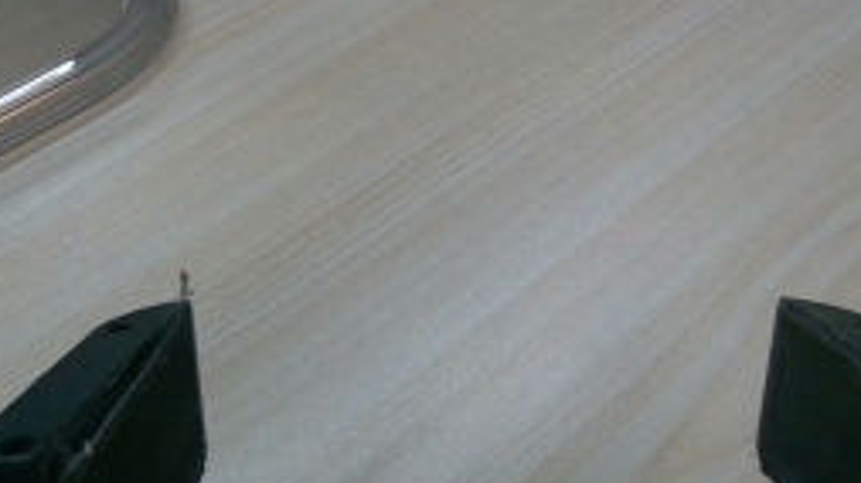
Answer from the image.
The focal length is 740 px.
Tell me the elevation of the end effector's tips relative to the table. Approximately 0.030 m.
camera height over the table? Approximately 0.132 m.
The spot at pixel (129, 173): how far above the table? Approximately 0.000 m.
